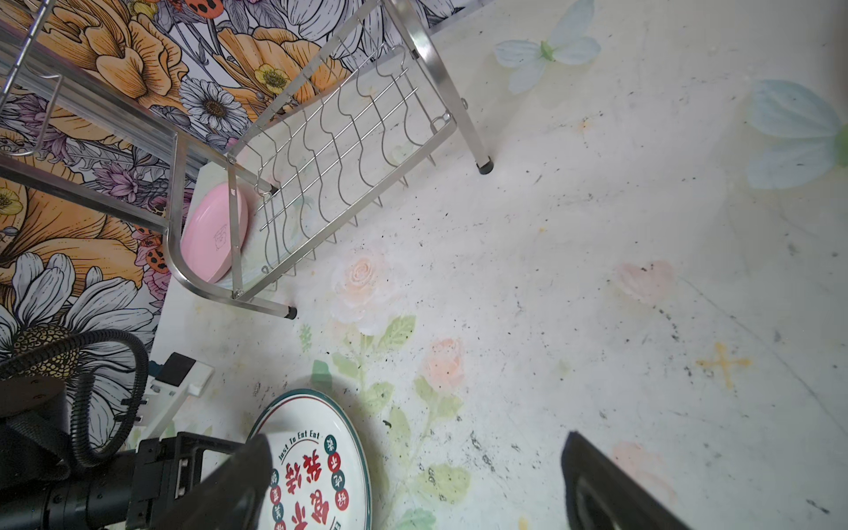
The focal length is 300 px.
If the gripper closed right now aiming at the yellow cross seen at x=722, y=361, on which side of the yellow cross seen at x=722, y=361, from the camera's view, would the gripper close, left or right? left
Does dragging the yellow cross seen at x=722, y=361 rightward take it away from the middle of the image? yes
